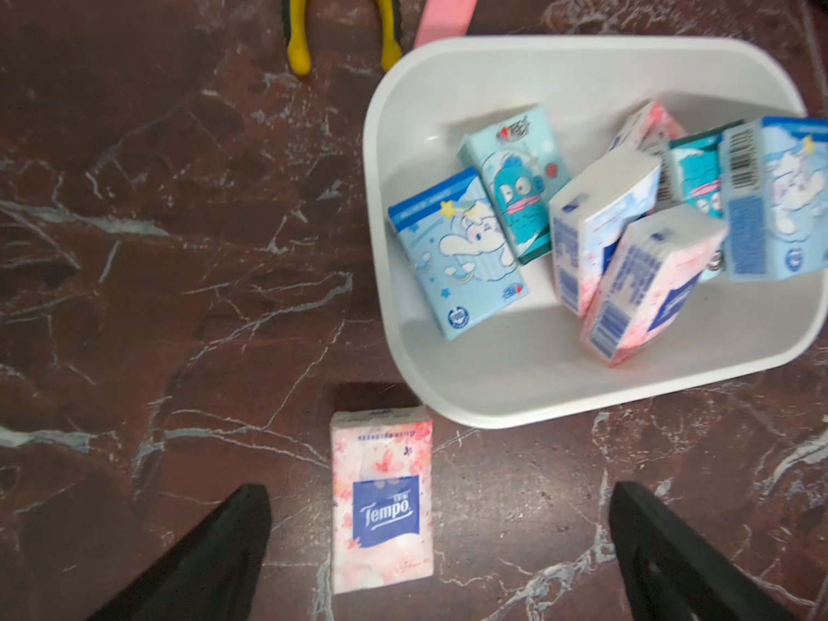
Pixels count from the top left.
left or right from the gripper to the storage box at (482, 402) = right
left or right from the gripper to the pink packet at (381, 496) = left
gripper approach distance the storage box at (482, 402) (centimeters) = 6.7
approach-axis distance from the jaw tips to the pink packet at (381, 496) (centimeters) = 5.8
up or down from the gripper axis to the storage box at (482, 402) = down
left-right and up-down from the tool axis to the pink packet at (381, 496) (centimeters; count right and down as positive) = -2.8, 8.0
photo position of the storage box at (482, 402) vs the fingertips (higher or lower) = higher
